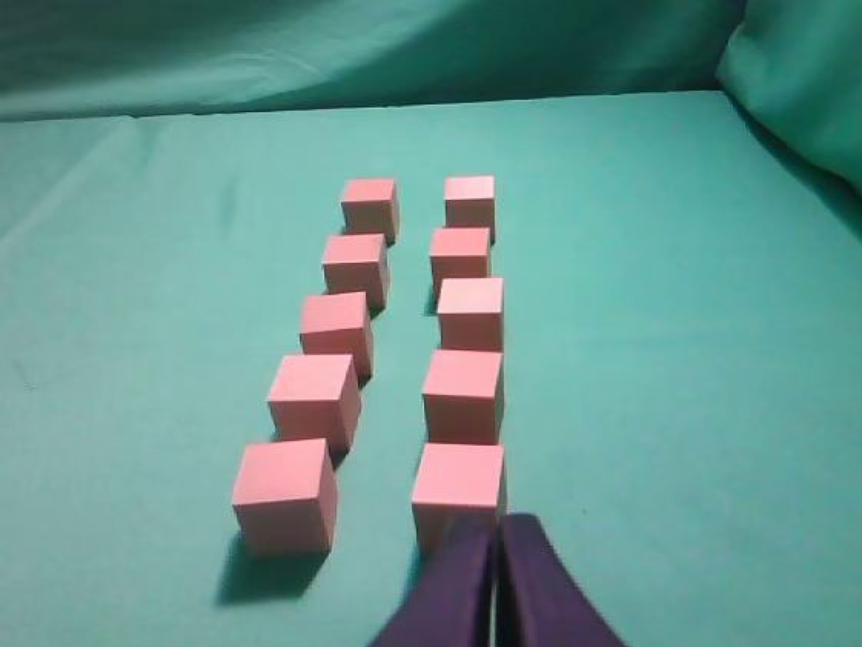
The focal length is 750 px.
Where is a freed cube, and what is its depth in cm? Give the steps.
Pixel: (469, 306)
Endpoints: (438, 314), (503, 314)
Span in pixels = 503 - 438 = 65 px
Real span ~ 3.0 cm
Depth = focal length * real span / span in pixels = 750 * 3.0 / 65 = 34.6 cm
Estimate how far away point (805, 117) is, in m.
0.507
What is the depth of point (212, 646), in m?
0.245
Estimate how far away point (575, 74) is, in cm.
66.8
